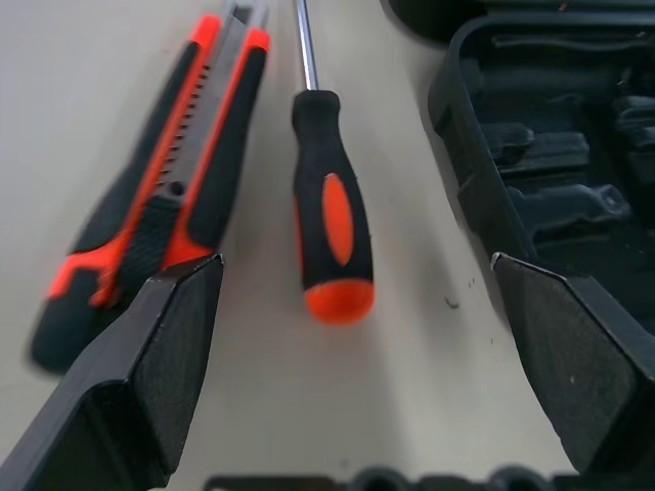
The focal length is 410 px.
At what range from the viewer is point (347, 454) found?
0.385 feet

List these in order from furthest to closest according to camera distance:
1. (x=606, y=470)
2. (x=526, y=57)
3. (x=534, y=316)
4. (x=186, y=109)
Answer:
1. (x=526, y=57)
2. (x=186, y=109)
3. (x=534, y=316)
4. (x=606, y=470)

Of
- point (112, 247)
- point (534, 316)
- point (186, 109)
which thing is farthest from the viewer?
point (186, 109)

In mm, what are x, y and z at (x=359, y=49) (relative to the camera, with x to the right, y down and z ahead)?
(15, -89, 182)

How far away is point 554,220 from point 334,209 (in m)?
0.082

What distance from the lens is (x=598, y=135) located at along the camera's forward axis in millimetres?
180

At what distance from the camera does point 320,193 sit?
0.127 meters

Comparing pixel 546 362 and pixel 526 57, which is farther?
pixel 526 57

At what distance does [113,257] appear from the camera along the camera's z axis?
0.340 feet

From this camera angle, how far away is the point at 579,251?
16.1 cm

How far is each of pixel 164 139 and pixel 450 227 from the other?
105mm

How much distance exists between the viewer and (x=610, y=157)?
17.9cm

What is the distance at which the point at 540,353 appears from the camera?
0.268 feet

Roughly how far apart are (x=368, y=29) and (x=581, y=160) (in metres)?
0.110

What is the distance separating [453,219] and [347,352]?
67mm

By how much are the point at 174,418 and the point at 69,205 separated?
8.9 centimetres

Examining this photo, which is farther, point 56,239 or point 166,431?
point 56,239

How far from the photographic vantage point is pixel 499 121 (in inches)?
6.67

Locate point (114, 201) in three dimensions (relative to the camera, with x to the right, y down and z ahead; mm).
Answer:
(-59, -12, 112)

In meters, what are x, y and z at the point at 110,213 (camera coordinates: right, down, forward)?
(-0.059, -0.009, 0.110)

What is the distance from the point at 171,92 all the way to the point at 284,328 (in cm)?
8.5

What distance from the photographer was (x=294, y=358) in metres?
0.124

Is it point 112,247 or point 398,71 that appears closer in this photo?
point 112,247
